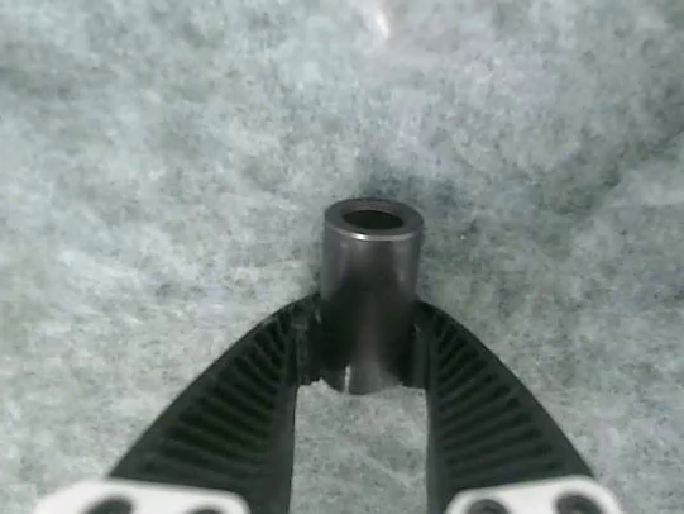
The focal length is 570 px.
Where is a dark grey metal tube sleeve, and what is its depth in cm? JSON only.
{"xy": [372, 236], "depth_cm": 9.8}
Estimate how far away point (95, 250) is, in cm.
11.7
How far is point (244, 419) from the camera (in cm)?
8.9
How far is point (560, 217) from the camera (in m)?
0.120
